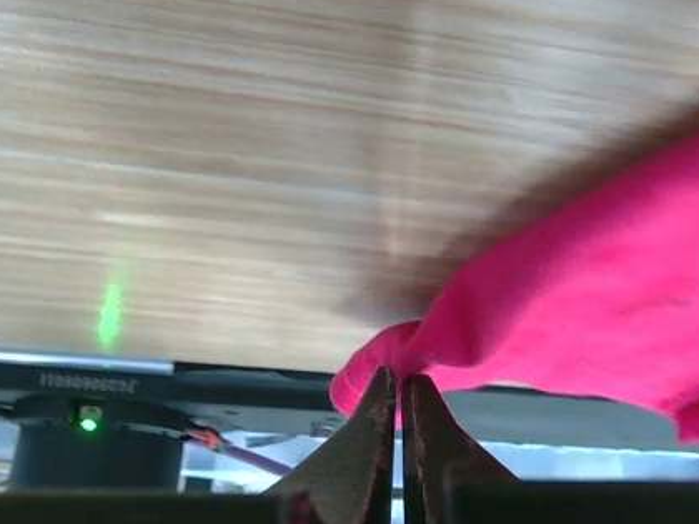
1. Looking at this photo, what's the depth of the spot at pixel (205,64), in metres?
0.083 m
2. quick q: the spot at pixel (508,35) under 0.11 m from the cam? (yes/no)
yes
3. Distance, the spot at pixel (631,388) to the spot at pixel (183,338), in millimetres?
141 mm
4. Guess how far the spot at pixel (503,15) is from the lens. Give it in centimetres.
7.0 cm
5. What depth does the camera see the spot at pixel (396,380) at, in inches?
5.4 in
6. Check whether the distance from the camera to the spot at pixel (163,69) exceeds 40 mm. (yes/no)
yes
